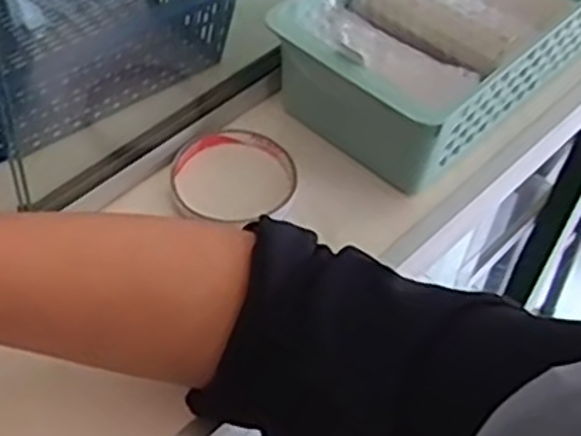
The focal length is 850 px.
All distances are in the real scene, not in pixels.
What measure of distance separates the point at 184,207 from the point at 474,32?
0.226m

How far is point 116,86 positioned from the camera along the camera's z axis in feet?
1.930

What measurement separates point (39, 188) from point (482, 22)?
1.023 feet

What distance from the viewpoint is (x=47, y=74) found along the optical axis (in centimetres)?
60.0

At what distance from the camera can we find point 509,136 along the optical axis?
2.038 ft

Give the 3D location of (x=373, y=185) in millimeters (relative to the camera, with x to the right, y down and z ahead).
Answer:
(55, -22, 571)

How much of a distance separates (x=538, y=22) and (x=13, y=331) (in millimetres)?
417

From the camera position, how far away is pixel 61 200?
19.72 inches

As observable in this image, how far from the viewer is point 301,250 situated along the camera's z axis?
42.7 centimetres

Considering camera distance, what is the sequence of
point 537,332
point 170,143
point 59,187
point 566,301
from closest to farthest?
point 537,332 → point 59,187 → point 170,143 → point 566,301

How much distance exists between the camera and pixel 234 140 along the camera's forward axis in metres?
0.566

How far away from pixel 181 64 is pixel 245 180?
11.2cm

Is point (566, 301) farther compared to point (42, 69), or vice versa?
point (566, 301)

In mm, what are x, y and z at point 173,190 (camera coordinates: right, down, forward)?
(-75, -18, 535)

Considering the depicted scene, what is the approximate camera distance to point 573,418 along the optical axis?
0.944 ft

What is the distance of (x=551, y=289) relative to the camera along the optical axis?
5.823 feet

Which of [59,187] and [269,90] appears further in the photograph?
[269,90]

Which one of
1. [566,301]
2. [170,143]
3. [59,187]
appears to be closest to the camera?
[59,187]

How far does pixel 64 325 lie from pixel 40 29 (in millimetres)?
339

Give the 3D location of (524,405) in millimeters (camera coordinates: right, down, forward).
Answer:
(80, 64, 304)

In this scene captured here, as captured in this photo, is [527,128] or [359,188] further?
[527,128]

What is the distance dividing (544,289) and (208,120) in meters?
1.345

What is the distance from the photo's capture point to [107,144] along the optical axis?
55.3cm
